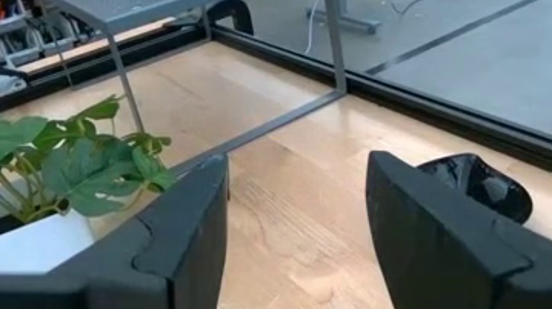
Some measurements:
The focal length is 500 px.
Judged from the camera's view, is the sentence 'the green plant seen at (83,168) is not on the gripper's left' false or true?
False

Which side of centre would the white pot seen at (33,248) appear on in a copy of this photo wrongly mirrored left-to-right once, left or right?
Right

